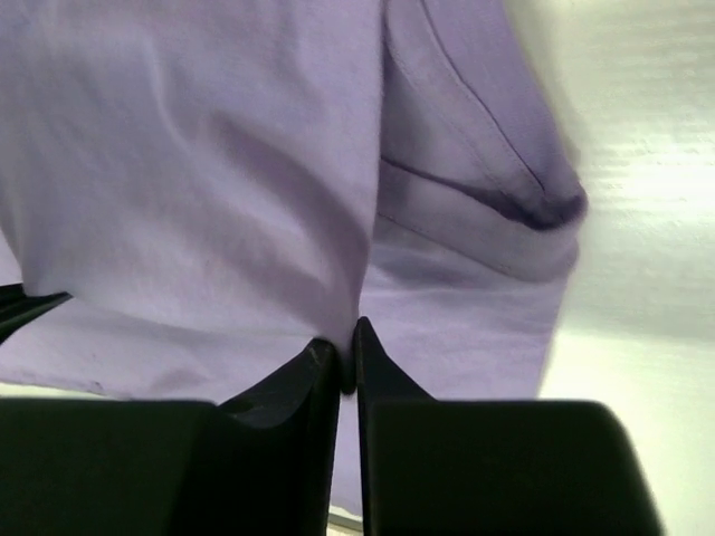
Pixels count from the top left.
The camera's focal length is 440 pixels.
(1) Where's the lavender cloth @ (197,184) relative to the claw, left or right?
Solution: Left.
(2) What's the approach distance from the fingertips to the lavender cloth (centimetres)? Round it.
Solution: 5 centimetres.
